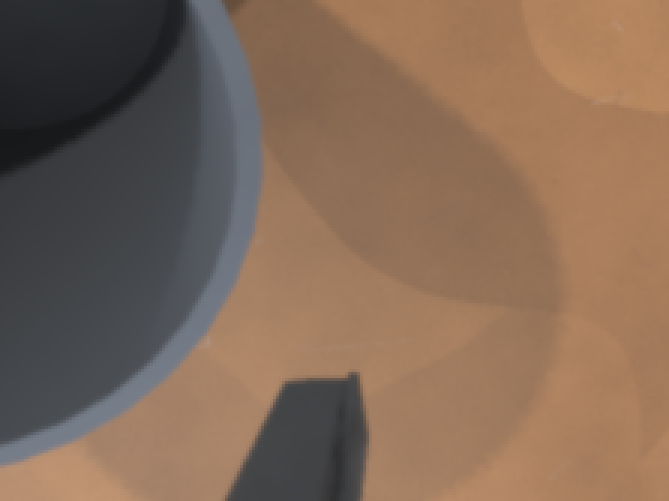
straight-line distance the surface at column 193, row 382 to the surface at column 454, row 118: 7.3 centimeters.
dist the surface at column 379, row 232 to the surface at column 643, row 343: 6.0 centimeters.
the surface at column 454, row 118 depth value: 27.2 centimeters.
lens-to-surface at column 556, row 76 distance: 26.9 centimeters.
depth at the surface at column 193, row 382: 29.2 centimeters.
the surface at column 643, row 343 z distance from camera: 29.4 centimeters.
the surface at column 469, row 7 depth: 26.3 centimeters.
